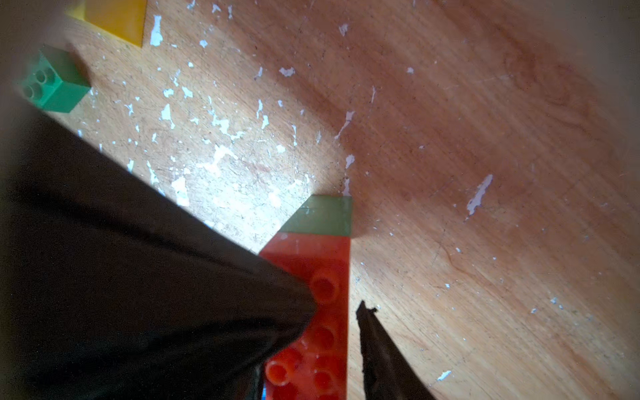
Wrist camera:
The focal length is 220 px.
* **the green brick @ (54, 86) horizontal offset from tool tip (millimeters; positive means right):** -188
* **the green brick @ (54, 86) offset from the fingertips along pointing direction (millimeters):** 113
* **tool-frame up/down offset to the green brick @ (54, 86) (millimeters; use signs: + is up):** 82
